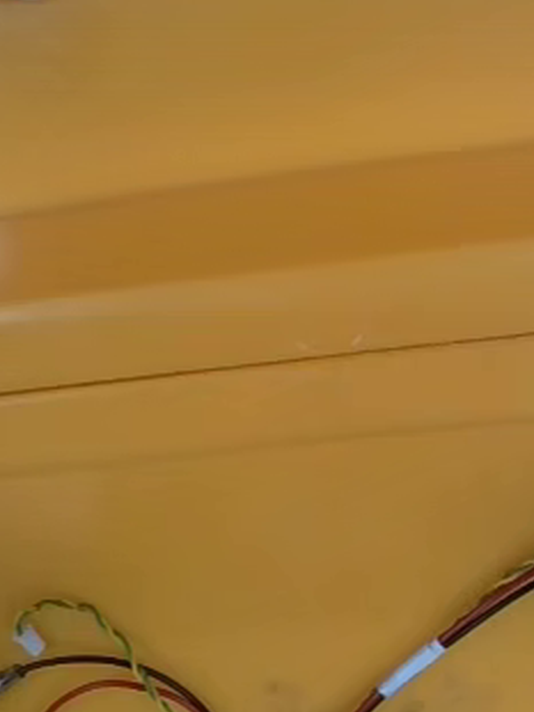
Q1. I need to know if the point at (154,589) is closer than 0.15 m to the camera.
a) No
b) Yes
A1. a)

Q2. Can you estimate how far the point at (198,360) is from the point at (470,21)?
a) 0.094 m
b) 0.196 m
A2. a)

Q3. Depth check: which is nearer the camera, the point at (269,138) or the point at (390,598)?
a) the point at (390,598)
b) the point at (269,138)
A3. b)

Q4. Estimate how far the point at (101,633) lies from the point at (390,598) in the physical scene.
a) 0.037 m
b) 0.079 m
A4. b)

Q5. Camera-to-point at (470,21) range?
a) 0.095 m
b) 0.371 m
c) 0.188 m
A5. c)

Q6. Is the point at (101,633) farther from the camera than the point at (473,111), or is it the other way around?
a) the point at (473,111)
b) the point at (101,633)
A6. b)

